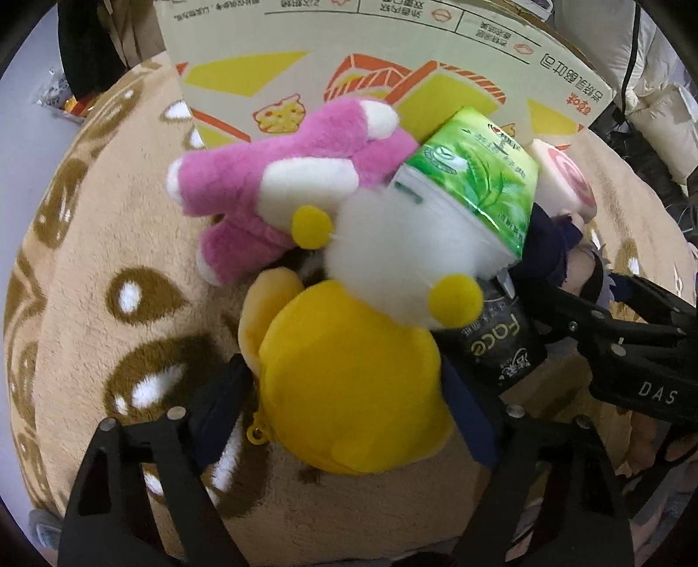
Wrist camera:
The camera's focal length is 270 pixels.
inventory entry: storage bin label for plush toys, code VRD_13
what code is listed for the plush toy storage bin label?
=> VRD_13
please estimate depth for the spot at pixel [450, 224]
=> Roughly 7.9 centimeters from the viewpoint.
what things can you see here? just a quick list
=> there are some plush toys, a green tissue-style pack, a black packet, a printed cardboard box, a patterned blanket and a black gripper.
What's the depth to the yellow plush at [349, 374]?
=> Roughly 8.7 centimeters.
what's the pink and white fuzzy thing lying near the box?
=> it looks like a pink stuffed toy with a white belly and white-tipped limbs.
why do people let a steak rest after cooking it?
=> resting lets the juices settle back into the meat so fewer run out when you cut it.
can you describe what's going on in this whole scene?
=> a gripper is reaching over a pile of soft toys and small packages on a tan fuzzy blanket with brown and white spots. a printed cardboard box sits behind the pile, and there's some clutter around the edges of the view.
